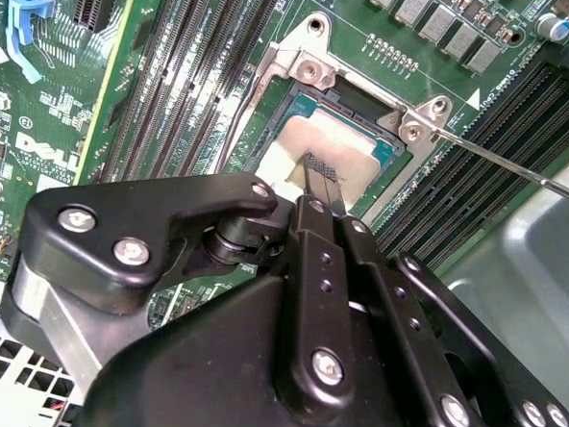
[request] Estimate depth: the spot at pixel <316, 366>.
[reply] Approx. 6.2 cm.
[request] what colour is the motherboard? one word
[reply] Green
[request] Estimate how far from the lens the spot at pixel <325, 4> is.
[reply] Approx. 12.4 cm.
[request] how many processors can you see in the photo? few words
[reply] Just one
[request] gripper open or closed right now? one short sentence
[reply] The gripper is closed.
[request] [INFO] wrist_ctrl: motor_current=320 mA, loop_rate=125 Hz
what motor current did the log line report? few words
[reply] 320 mA
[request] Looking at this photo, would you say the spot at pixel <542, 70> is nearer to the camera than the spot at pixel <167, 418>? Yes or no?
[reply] No.
